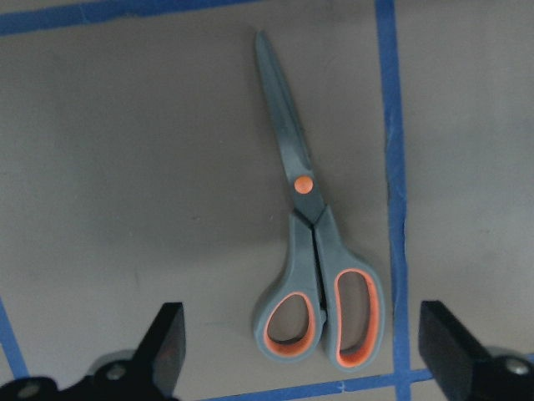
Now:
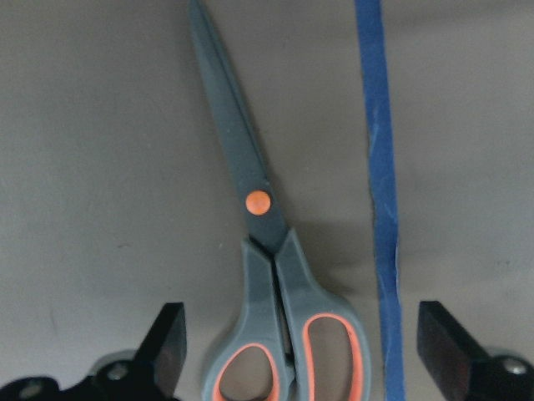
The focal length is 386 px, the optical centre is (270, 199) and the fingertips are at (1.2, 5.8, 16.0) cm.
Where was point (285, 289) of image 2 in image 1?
[322, 250]
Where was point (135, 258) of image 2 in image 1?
[205, 227]
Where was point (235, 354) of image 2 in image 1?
[281, 301]
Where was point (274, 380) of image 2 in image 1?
[310, 321]
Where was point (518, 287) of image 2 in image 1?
[496, 250]
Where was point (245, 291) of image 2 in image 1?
[291, 252]
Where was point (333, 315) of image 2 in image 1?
[357, 270]
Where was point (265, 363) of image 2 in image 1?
[303, 308]
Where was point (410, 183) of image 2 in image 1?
[417, 170]
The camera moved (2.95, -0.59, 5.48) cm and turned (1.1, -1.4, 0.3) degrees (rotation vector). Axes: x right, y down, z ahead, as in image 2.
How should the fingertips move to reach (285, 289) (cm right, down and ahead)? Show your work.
Same point in image 1: (322, 250)
Lens distortion: small
With the camera's turn undone = (322, 250) rotated by (-1.1, 1.4, -0.3) degrees = (332, 257)
Shift in x = 332 − 285 = 47 px
Pixels from centre = 332 − 270 = 62 px
Depth = (focal length × move right − pixels from centre × move ahead) ÷ shift = (386 × 2.95 − 62 × 5.48) ÷ 47 = (1138.7 − 339.76) ÷ 47 = 798.94 ÷ 47 = 17.0 cm
Right of the camera = (x − centre x) × depth ÷ focal length = (285 − 270) × 17.0 ÷ 386 = 0.7 cm
Down from the camera = (y − centre y) × depth ÷ focal length = (289 − 199) × 17.0 ÷ 386 = 4.0 cm
Offset = (right, down, depth) − fingertips = (0.7, 4.0, 17.0) − (1.2, 5.8, 16.0) = (-0.5, -1.8, 1.0) cm
Between the fingers? no
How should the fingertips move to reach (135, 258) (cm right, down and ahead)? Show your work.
Same point in image 1: (205, 227)
Lens distortion: small
With the camera's turn undone = (205, 227) rotated by (-1.1, 1.4, -0.3) degrees = (215, 235)
Shift in x = 215 − 135 = 80 px
Pixels from centre = 215 − 270 = -55 px
Depth = (focal length × move right − pixels from centre × move ahead) ÷ shift = (386 × 2.95 − (-55) × 5.48) ÷ 80 = (1138.7 − (-301.4)) ÷ 80 = 1440.1 ÷ 80 = 18.0 cm
Right of the camera = (x − centre x) × depth ÷ focal length = (135 − 270) × 18.0 ÷ 386 = -6.3 cm
Down from the camera = (y − centre y) × depth ÷ focal length = (258 − 199) × 18.0 ÷ 386 = 2.8 cm
Offset = (right, down, depth) − fingertips = (-6.3, 2.8, 18.0) − (1.2, 5.8, 16.0) = (-7.5, -3.0, 2.0) cm
Between the fingers? no
